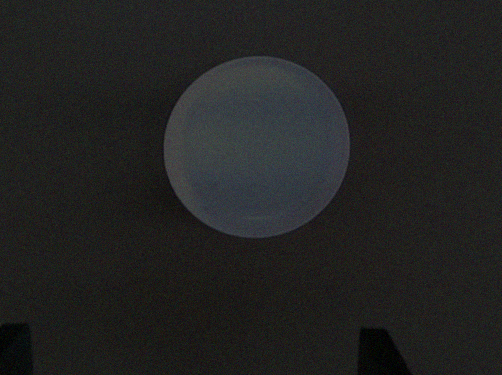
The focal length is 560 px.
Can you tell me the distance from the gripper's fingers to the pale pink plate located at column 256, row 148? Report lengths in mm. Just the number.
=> 407
